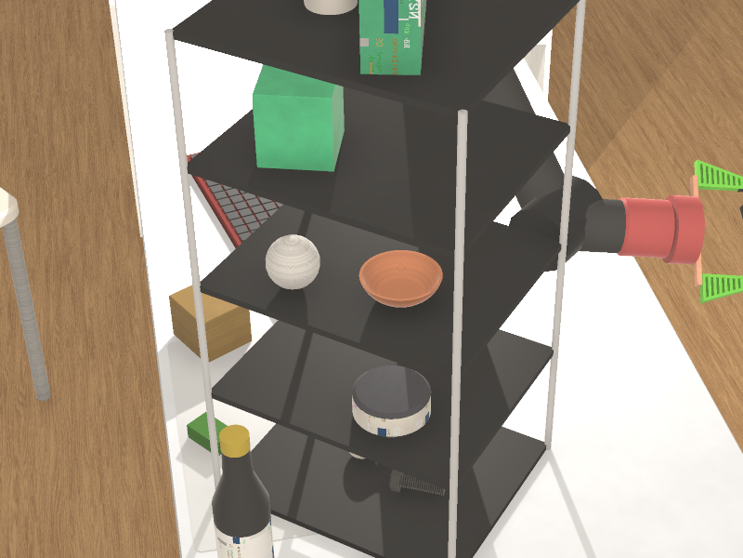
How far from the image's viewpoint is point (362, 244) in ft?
5.344

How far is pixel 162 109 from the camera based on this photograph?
245.4 centimetres

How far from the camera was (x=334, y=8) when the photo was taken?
4.627 ft

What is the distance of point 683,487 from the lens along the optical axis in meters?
1.755

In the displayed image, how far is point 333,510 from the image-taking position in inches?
67.87

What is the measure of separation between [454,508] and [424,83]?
18.77 inches

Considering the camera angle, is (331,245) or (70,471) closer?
(331,245)

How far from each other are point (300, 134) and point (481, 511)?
523 mm

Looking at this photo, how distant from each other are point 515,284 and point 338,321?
0.193 m

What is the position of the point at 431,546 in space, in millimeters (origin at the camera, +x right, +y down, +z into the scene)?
(67, 298, 1677)

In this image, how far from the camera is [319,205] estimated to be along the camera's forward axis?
4.682 ft

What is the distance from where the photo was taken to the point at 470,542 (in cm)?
168.1

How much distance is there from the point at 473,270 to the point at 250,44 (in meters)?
0.369

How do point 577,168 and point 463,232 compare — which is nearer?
point 463,232

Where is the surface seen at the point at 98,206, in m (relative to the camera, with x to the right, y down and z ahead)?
(-0.636, -0.168, 3.511)

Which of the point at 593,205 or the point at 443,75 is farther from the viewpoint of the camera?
the point at 593,205

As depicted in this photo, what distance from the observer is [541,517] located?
172.1 centimetres
